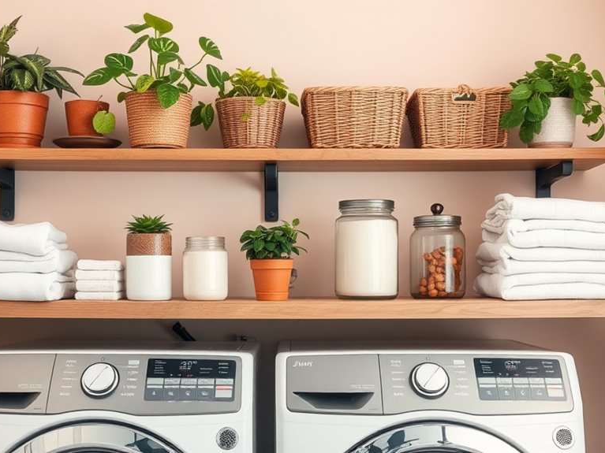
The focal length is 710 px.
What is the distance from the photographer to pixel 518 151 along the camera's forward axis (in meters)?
1.74

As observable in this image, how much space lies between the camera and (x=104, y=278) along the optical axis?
166 centimetres

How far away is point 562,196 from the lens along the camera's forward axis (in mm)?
2003

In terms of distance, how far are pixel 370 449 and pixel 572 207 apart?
0.72m

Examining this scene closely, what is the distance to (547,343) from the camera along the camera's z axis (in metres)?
2.00

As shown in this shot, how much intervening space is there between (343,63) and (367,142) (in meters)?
0.36

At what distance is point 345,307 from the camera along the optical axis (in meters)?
1.63

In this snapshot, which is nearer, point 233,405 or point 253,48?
point 233,405

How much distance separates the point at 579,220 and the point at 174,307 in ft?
3.14

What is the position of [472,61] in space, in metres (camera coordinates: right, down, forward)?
(0.47, -0.46, 2.00)

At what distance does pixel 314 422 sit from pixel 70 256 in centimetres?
73

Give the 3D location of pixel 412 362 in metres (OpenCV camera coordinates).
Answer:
(0.24, 0.30, 1.56)

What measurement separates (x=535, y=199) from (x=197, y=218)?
88cm

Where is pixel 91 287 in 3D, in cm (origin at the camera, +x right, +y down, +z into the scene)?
(-50, 14, 165)

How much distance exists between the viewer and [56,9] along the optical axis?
196 centimetres

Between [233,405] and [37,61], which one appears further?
[37,61]

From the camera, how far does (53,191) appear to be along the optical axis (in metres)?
1.96

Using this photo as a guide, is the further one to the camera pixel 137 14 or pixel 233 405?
pixel 137 14

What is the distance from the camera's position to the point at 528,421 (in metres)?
1.52

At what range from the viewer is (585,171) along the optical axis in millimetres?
2010

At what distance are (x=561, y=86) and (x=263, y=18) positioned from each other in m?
0.81
